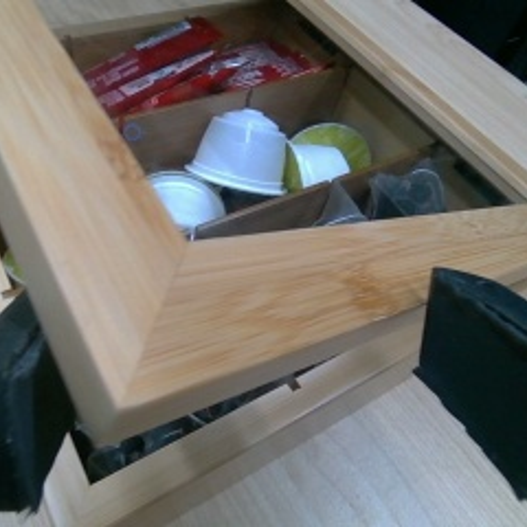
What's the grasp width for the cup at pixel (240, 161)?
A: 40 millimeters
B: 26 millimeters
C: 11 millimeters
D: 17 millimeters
A
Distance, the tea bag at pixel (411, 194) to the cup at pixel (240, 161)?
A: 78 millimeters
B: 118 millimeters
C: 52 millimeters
A
